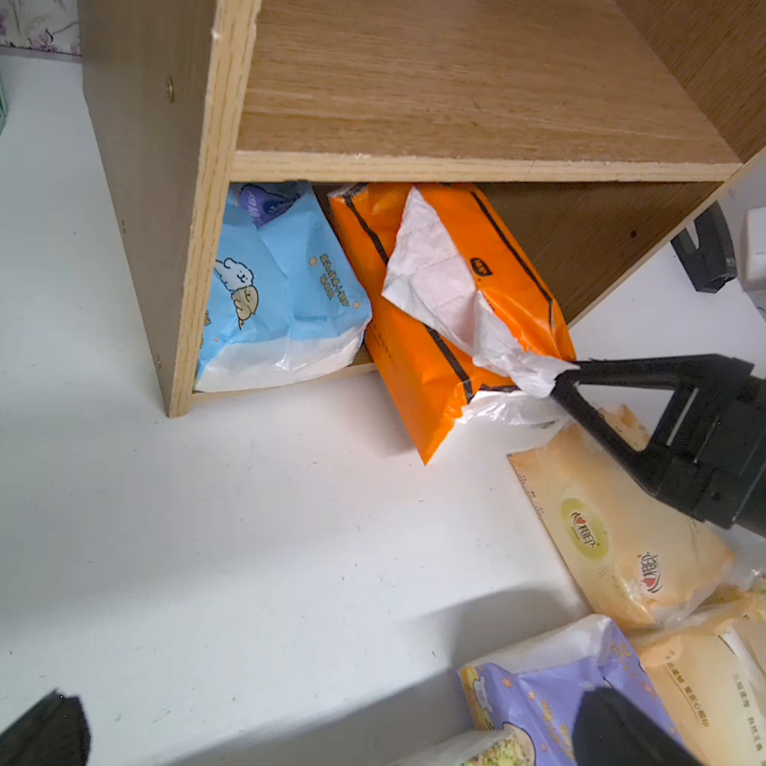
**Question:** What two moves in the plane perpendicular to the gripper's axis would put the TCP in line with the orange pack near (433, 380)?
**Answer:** right: 54 mm, down: 21 mm

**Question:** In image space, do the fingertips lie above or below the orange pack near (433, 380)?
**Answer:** below

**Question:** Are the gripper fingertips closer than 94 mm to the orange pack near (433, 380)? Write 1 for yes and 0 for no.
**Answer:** 0

